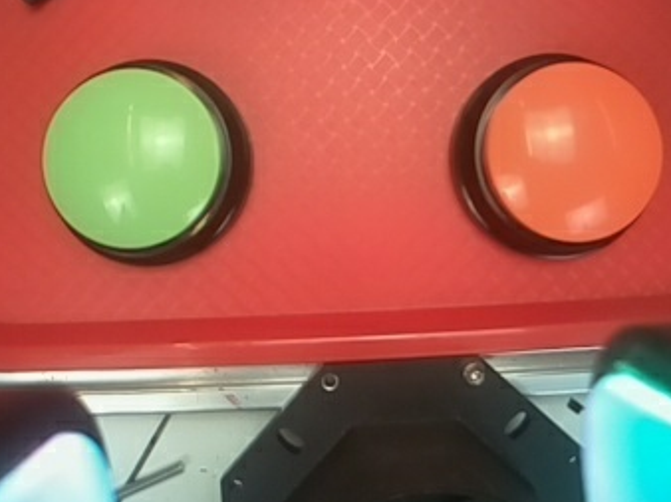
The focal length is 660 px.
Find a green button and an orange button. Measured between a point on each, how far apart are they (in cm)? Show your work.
Green button: pixel (139, 163), depth ≈ 24.4 cm
Orange button: pixel (566, 151), depth ≈ 25.4 cm
Gap across the image ≈ 16.3 cm
Depth gap = 25.4 − 24.4 = 1.0 cm
Straight-line distance = √(gap across the image² + depth gap²) = √(16.3² + 1.0²) = 16.3 cm
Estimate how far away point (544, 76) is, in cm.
25.9
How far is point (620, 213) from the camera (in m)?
0.255
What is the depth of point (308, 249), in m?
0.279
